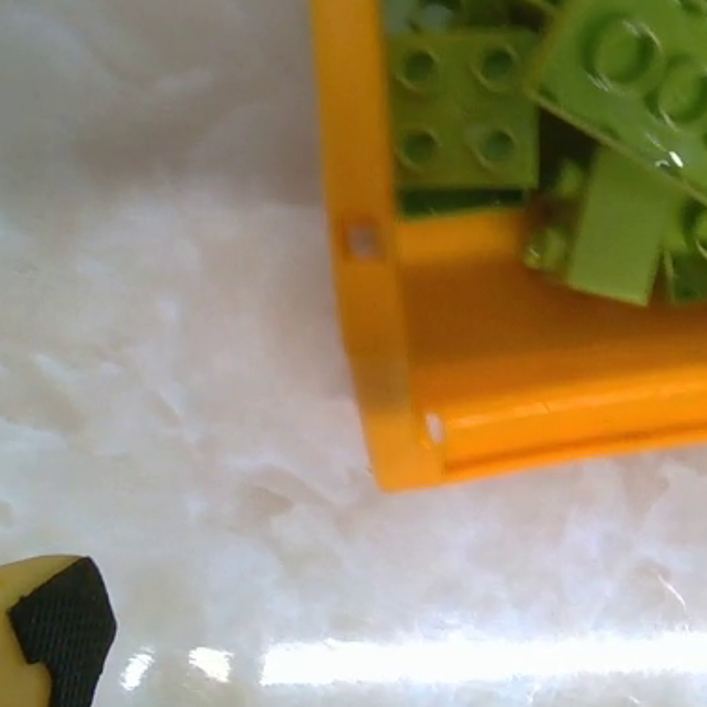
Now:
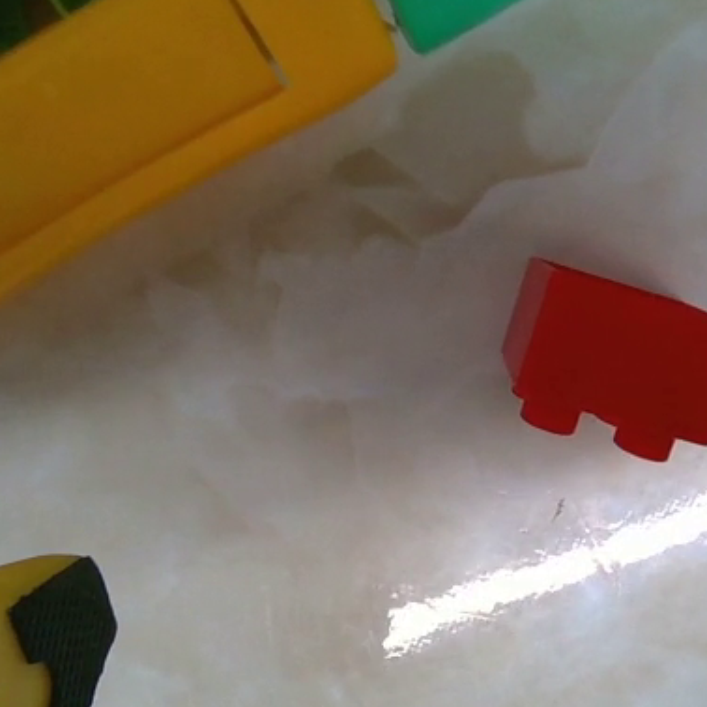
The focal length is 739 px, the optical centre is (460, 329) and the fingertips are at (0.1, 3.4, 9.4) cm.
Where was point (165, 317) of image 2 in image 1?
[591, 473]
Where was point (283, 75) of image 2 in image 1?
out of view
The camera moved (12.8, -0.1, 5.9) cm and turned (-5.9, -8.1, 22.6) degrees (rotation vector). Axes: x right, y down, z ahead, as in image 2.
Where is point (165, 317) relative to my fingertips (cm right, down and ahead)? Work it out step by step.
In image 1: (591, 473)
Lens distortion: small
Corrected for the turn = (591, 473) rotated by (5.9, 8.1, -22.6) degrees = (730, 318)
Parallax in x = 730 - 165 = 565 px
Pixels from centre = 730 - 460 = 270 px
Depth = (focal length · move right - pixels from centre · move ahead) / parallax = (739 · 12.8 - 270 · 5.9) / 565 = (9459.2 - 1593) / 565 = 7866.2 / 565 = 13.9 cm
Right of the camera = (x - centre x) · depth / focal length = (165 - 460) · 13.9 / 739 = -5.5 cm
Down from the camera = (y - centre y) · depth / focal length = (317 - 329) · 13.9 / 739 = -0.2 cm
Offset = (right, down, depth) - fingertips = (-5.5, -0.2, 13.9) - (0.1, 3.4, 9.4) = (-5.6, -3.6, 4.5) cm
Between the fingers? no
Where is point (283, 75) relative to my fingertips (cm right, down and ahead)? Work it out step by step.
In image 1: out of view, so can't triangulate
Depth ≈ 9.8 cm
Right of the camera = (x - centre x) · depth / focal length = (283 - 460) · 9.8 / 739 = -2.3 cm
Down from the camera = (y - centre y) · depth / focal length = (75 - 329) · 9.8 / 739 = -3.4 cm
Offset = (right, down, depth) - fingertips = (-2.3, -3.4, 9.8) - (0.1, 3.4, 9.4) = (-2.4, -6.8, 0.4) cm
Between the fingers? no
